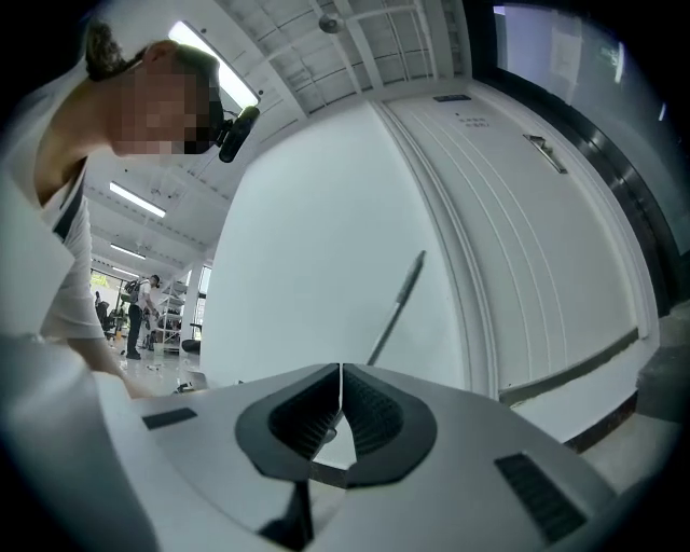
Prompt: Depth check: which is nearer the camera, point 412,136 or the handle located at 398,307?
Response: The handle located at 398,307.

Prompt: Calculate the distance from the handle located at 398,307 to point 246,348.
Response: 66.9cm.

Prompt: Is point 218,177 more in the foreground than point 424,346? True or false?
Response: False.

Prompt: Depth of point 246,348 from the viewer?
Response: 63.9cm.

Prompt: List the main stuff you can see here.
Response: Gripper jaws, a thin rod-like tool, a white door, a white wall or panel, ceiling lights, shelving and a couple of people.

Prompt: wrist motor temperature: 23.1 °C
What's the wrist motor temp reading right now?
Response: 23.1 °C

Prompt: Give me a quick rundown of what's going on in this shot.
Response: It's a fisheye view from a gripper with dark ribbed jaws in front of a plain white wall or panel and a white door. Someone in a white top wearing a head-mounted device leans in on the left. Behind them is a bright room with strip lights, where someone else is standing.

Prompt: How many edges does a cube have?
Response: 12

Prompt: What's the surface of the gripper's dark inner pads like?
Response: They're covered in fine ridges.

